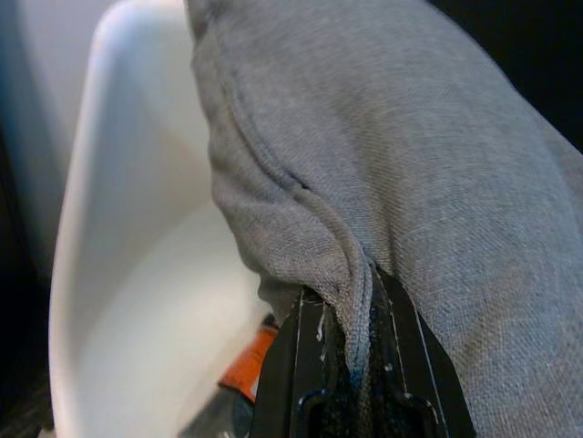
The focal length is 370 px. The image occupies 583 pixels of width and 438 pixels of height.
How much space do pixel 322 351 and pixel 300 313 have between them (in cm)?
1.2

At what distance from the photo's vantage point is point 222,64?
0.513 ft

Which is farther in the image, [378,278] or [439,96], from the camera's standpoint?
[439,96]

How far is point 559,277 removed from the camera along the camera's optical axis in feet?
0.335

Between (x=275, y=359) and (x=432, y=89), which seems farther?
(x=432, y=89)

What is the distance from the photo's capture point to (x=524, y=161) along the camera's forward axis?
0.123m

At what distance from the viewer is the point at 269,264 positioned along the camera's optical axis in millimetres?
105

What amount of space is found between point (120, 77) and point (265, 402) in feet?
1.131

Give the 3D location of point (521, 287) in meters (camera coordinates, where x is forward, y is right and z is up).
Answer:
(0.097, 0.060, -0.018)

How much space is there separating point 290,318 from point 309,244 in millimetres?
22

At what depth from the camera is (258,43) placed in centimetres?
15.4

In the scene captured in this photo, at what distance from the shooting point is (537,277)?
0.100 meters

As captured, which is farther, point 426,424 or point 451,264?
point 451,264

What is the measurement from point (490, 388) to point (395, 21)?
138 millimetres

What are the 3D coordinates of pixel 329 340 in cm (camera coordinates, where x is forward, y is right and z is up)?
(7.6, 0.7, -2.5)

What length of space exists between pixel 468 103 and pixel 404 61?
2.8 centimetres

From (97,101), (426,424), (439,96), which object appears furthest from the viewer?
(97,101)

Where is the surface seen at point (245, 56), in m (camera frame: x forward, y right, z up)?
(0.153, -0.020, 0.067)

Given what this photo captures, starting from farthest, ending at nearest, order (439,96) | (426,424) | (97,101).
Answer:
(97,101)
(439,96)
(426,424)

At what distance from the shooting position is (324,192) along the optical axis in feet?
0.374

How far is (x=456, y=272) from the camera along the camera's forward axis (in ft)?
0.321

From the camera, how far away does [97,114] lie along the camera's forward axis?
1.046ft

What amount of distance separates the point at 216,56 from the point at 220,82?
19 mm
